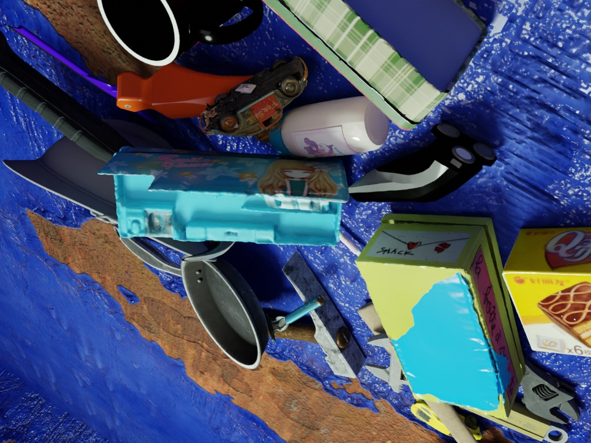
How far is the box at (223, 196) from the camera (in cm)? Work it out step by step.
Opposite edges: (100, 173), (347, 187)
Real size ≈ 23.7 cm
Size in pixels = sqrt((347 - 100)^2 + (187 - 173)^2) = 247 px
Focal length ≈ 560 px
Distance from the camera = focal length * real size / size in pixels = 560 * 23.7 / 247 = 53.7 cm
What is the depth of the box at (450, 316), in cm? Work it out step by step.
Opposite edges: (418, 215), (462, 407)
Real size ≈ 20.8 cm
Size in pixels = sqrt((462 - 418)^2 + (407 - 215)^2) = 197 px
Distance from the camera = focal length * real size / size in pixels = 560 * 20.8 / 197 = 59.1 cm
